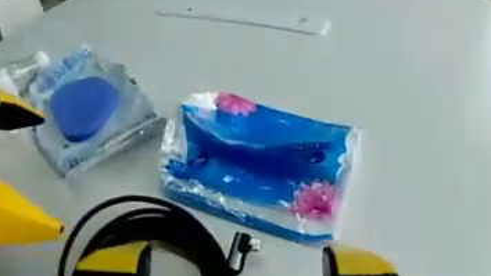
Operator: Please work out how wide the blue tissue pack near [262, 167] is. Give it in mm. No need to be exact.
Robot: 138 millimetres
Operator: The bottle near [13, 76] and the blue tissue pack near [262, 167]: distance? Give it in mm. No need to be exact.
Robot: 336 millimetres
